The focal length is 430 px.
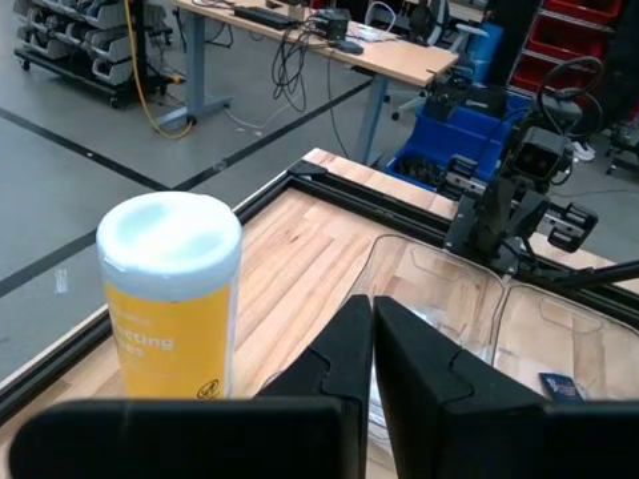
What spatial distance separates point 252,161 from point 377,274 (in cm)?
210.2

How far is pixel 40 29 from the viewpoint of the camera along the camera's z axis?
2.788 metres

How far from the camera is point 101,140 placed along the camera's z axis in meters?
2.504

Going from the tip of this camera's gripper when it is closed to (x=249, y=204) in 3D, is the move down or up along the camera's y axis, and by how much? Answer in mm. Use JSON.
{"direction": "up", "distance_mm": 79}

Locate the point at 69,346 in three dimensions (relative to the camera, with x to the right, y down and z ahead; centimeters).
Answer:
(-26.5, 11.4, 46.3)

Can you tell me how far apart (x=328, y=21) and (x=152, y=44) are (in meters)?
1.458

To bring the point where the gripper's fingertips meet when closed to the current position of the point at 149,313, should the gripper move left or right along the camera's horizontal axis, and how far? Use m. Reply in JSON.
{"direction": "left", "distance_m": 0.137}

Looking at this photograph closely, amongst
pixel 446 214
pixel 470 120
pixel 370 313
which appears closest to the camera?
pixel 370 313

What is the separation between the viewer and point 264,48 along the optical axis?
14.629 feet

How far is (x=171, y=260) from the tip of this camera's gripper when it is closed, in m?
0.233

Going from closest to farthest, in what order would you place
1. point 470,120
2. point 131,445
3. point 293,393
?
point 131,445, point 293,393, point 470,120

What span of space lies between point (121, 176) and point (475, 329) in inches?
83.63

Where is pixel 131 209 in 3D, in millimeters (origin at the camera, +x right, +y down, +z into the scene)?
(-147, -23, 341)

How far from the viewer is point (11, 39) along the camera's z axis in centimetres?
342.2

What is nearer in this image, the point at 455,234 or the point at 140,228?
the point at 140,228

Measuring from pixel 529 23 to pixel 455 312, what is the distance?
3.601m

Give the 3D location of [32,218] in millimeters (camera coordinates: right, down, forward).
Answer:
(-1238, -89, 1887)

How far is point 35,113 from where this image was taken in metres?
2.604

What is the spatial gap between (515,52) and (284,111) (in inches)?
77.80

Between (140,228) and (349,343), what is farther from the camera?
(140,228)

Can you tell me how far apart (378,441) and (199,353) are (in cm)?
21.4

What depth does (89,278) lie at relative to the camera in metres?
1.678

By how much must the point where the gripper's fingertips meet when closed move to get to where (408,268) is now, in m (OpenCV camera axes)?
(0.128, 0.026, 0.577)

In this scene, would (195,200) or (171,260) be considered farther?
(195,200)

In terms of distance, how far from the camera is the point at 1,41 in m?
3.349

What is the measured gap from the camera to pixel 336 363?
0.227ft

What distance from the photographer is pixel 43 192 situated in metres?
2.047
